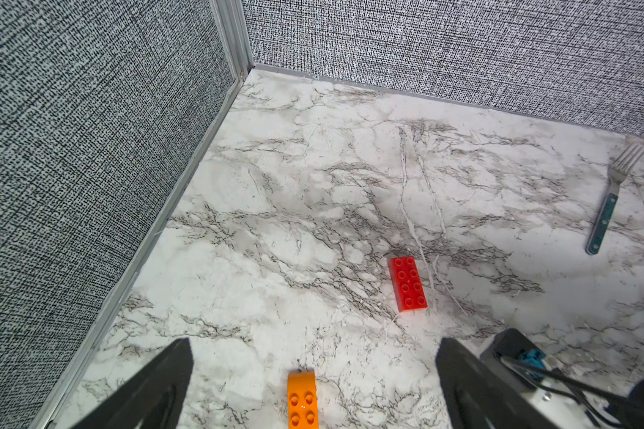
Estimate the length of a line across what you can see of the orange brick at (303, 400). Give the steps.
Real size ≈ 3.1 cm
Endpoints: (287, 401), (316, 400)
Size in the image = √((316 - 287)² + (401 - 400)²) = 29 px
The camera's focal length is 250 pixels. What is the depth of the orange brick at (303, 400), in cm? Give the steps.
Distance = focal length × real size / size in the image = 250 × 3.1 / 29 = 26.7 cm
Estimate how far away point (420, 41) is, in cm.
46.5
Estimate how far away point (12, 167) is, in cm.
26.5
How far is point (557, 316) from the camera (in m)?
0.323
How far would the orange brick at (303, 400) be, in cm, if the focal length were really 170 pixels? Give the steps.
Distance = focal length × real size / size in the image = 170 × 3.1 / 29 = 18.2 cm
